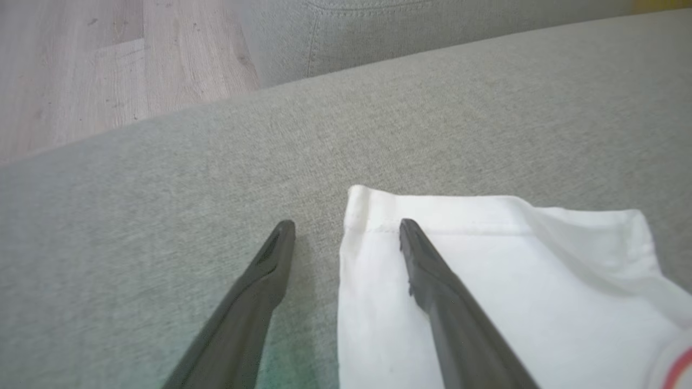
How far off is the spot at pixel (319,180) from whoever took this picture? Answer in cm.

roughly 11.8 centimetres

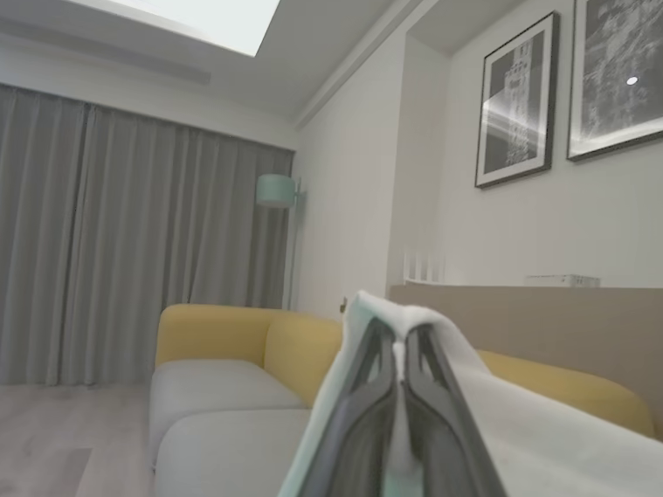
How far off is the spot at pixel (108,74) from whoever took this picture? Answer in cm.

roughly 351.6 centimetres

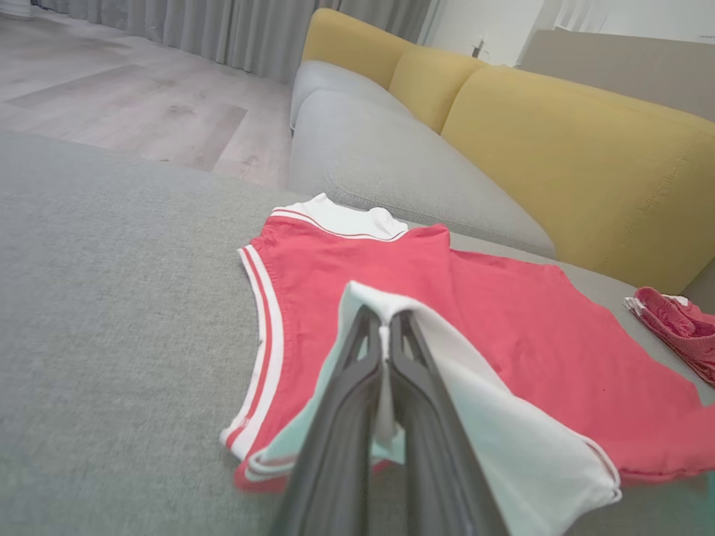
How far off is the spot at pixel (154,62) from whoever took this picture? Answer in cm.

roughly 247.0 centimetres

